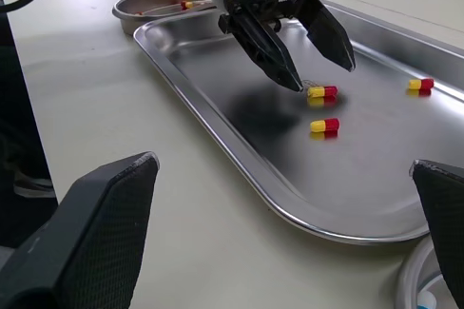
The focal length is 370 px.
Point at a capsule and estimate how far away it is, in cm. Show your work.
Location: (325, 125)
Opposite edges: (310, 127), (338, 124)
Span in pixels = √((338 − 310)² + (127 − 124)²) = 28 px
True span ≈ 1.9 cm
Depth = focal length × true span ÷ span in pixels = 370 × 1.9 ÷ 28 = 25.1 cm
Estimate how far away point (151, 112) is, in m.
0.274
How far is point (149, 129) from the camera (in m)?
0.255
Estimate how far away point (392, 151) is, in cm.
22.9
